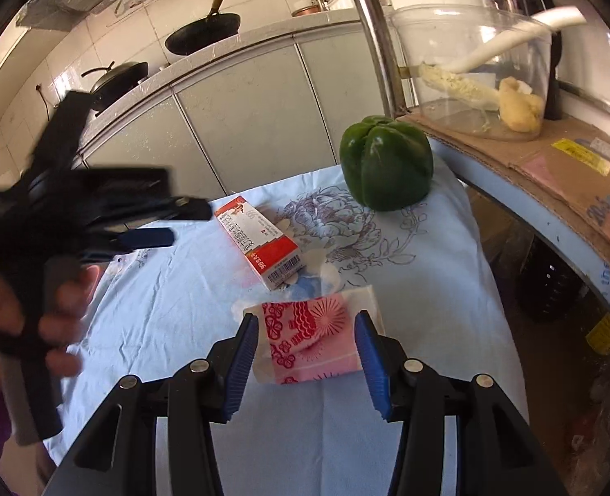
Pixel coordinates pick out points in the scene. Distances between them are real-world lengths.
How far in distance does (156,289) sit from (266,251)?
0.166 meters

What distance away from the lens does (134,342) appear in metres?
0.215

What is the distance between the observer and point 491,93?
0.727 feet

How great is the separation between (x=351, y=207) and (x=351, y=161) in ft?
0.190

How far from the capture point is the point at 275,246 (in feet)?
0.710

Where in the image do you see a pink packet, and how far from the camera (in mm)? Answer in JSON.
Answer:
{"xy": [317, 339], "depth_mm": 135}

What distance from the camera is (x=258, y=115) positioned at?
0.697 m

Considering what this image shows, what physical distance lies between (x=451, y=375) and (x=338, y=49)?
0.868 meters

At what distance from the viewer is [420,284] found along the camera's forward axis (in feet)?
0.557

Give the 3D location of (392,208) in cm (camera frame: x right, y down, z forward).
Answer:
(8.5, -3.8, 23.3)

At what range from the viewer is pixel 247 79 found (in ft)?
2.029

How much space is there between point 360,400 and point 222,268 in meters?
0.190

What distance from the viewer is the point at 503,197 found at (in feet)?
0.639

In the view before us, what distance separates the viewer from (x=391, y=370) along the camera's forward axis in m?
0.075

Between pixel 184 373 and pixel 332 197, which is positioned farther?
pixel 332 197

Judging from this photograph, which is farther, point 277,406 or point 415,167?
point 415,167

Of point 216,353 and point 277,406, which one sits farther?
point 277,406

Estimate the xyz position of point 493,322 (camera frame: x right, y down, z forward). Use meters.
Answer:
(0.118, 0.046, 0.120)
